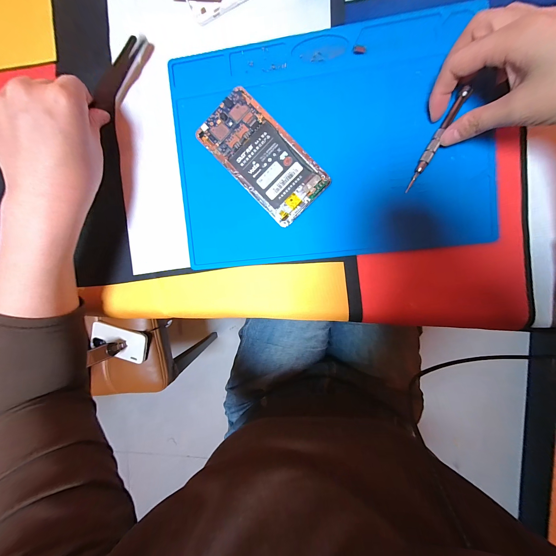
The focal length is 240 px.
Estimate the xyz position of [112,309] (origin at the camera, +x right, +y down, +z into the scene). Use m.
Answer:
(-0.198, 0.037, 0.282)

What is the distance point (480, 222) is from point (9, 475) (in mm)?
452

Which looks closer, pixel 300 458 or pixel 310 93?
pixel 300 458

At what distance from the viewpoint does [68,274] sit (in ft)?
0.764

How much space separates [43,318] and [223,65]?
12.31 inches

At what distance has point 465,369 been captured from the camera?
883 mm

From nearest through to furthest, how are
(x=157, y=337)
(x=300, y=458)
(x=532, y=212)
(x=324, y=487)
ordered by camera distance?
(x=324, y=487) → (x=300, y=458) → (x=532, y=212) → (x=157, y=337)

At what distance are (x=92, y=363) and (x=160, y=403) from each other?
677 mm

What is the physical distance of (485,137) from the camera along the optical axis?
0.755 feet

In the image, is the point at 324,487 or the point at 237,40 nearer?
the point at 324,487

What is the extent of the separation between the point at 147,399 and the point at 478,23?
4.862 ft

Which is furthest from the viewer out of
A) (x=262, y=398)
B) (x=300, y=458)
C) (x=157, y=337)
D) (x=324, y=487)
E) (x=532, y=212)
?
(x=157, y=337)

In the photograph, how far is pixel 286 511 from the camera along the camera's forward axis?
16.2 cm

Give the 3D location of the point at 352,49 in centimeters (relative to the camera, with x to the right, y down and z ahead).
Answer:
(7.5, -22.9, 23.6)

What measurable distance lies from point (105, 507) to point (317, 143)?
0.370 m

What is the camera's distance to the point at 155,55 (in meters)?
0.257

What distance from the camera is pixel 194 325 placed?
1123mm

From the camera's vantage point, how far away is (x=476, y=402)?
864 mm

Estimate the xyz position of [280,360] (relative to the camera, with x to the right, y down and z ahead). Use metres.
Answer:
(0.005, 0.150, 0.428)

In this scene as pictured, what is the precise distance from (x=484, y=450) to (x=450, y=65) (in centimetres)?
120.3

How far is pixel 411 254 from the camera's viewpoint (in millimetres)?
250

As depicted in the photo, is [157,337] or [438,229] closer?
[438,229]

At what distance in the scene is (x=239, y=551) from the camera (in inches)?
5.64
